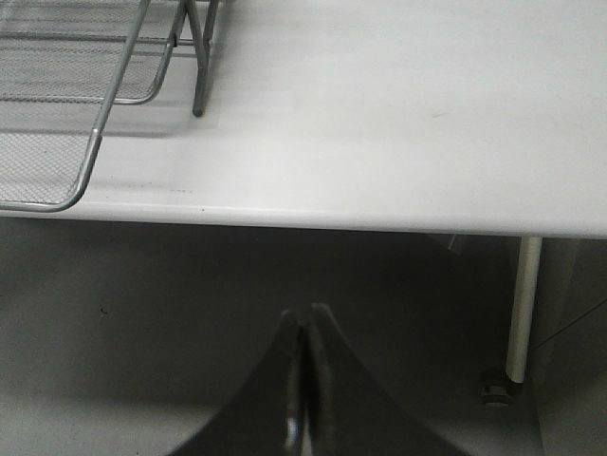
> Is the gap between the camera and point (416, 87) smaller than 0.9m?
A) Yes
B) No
A)
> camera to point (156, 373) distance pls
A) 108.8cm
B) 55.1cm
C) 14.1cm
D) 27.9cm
A)
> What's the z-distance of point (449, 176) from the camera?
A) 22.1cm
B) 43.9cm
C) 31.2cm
B)
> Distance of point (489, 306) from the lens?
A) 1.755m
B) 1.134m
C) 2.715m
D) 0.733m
B)
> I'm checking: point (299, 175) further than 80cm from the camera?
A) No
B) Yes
A)
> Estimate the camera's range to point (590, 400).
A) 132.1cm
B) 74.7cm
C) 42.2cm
B)
